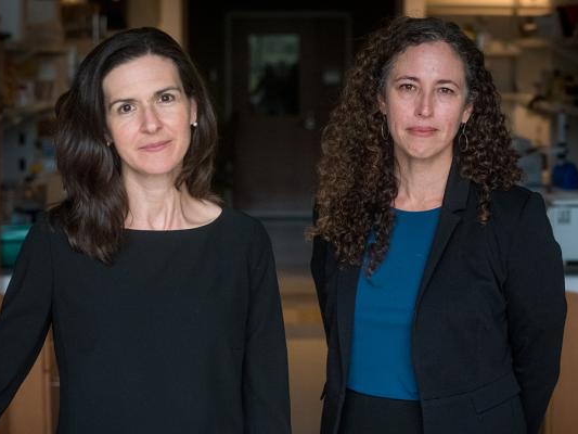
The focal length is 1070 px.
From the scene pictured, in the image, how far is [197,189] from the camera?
1.92 metres

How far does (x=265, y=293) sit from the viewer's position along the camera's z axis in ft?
6.18

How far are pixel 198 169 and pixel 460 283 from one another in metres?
0.56

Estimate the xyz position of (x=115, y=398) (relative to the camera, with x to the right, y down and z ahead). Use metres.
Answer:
(-0.28, 0.29, 1.73)

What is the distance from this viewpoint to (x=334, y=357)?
7.12ft

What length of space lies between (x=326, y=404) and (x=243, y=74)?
30.3 feet

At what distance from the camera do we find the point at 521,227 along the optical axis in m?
2.11

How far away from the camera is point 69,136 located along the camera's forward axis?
1.84m

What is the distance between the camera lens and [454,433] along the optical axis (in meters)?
2.05

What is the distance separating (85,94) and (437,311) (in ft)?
2.57

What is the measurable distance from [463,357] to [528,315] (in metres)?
0.16

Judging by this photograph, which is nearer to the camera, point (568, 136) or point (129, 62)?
point (129, 62)

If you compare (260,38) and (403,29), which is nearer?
(403,29)

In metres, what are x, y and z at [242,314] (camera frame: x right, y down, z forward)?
(-0.08, 0.17, 1.84)

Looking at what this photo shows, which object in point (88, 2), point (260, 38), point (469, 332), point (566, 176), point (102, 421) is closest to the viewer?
point (102, 421)

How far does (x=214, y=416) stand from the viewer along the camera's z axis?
69.9 inches

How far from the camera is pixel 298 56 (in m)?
11.3

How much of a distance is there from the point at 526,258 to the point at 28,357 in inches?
37.9

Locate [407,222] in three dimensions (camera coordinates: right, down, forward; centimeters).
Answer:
(24, 1, 218)

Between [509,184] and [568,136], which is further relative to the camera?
[568,136]

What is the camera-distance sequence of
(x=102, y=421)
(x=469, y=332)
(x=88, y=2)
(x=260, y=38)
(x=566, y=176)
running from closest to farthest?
(x=102, y=421), (x=469, y=332), (x=566, y=176), (x=88, y=2), (x=260, y=38)

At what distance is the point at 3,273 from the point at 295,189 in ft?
24.6

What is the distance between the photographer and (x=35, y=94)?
19.3 ft
